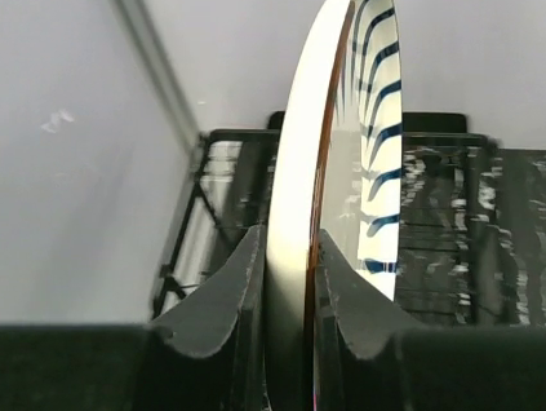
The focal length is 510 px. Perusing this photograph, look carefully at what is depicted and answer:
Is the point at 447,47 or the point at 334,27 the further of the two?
the point at 447,47

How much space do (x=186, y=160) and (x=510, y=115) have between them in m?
0.486

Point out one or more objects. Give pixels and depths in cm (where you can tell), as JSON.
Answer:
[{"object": "plate", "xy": [342, 128]}, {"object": "rack", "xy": [453, 206], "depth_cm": 68.2}]

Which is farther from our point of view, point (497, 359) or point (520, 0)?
point (520, 0)

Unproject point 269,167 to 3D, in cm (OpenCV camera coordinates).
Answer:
(-0.5, -5.7, 74.3)

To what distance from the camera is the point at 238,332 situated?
0.073m

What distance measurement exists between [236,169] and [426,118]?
0.938 feet

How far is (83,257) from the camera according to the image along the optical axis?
0.565 metres

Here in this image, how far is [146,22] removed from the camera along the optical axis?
24.27 inches

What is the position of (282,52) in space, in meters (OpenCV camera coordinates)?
(0.012, -0.197, 0.636)

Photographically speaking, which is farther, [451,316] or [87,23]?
[451,316]

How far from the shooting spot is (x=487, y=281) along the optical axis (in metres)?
0.618

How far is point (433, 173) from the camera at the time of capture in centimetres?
71.7

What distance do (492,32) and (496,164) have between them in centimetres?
21.6

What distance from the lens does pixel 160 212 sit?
2.405 feet

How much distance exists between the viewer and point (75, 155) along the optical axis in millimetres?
538

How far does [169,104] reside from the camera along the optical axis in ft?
2.370

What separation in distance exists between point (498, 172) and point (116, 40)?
1.768ft
